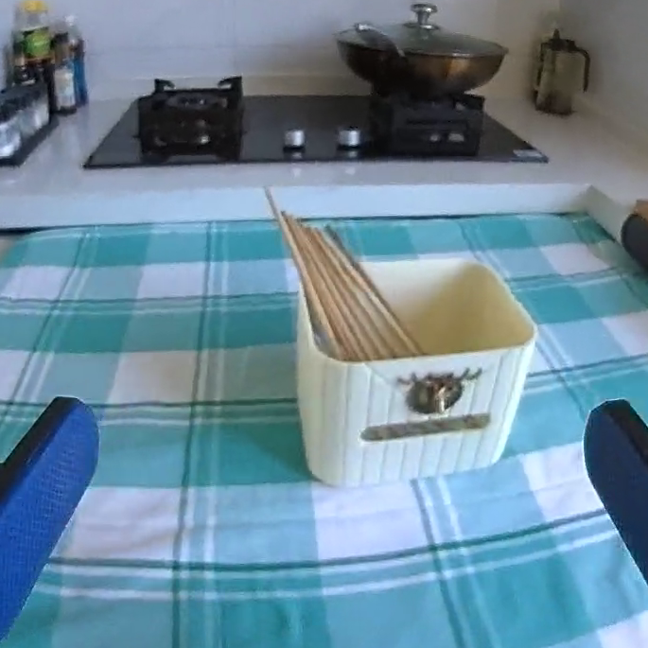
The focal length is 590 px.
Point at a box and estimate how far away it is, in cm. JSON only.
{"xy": [392, 420], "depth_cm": 38.3}
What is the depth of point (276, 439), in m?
0.45
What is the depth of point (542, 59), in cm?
124.4
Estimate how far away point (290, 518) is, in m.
0.38
